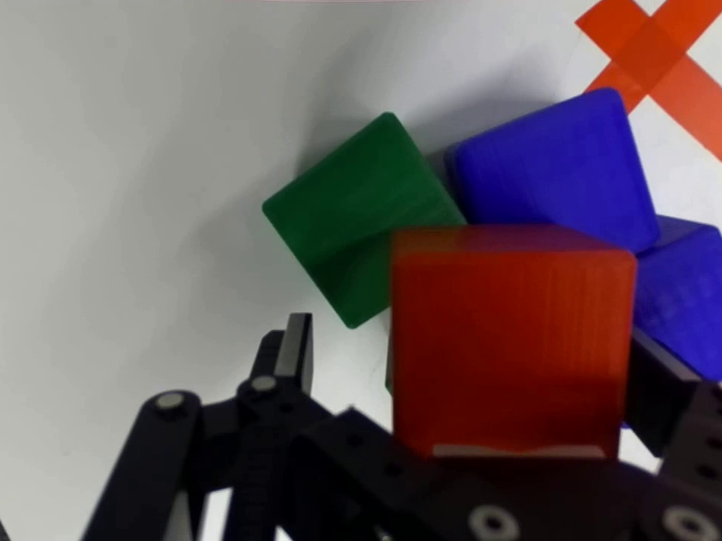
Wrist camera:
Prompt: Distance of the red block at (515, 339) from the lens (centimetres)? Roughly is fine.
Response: Approximately 11 cm.

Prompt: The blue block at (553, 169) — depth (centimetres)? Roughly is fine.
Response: Approximately 15 cm.

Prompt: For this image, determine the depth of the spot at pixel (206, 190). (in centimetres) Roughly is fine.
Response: Approximately 21 cm.

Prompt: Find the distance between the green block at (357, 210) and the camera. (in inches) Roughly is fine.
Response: Approximately 6 in.

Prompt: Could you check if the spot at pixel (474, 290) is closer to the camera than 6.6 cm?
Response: Nope.

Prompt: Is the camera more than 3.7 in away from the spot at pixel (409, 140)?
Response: Yep.

